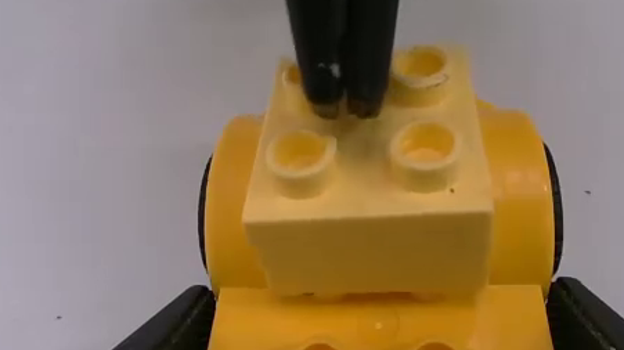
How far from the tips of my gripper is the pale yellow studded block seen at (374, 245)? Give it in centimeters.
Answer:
2.8cm from the fingertips.
